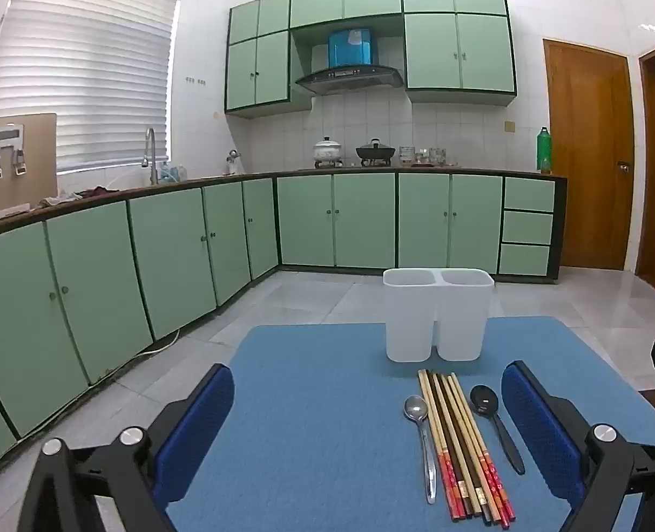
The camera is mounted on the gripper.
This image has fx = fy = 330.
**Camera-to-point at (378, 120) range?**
Roughly 2.54 m.

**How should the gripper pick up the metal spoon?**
grip it gently by the handle

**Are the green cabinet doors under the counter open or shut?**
The cabinet doors under the counter are shut.

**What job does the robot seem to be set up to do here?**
sorting utensils into a holder

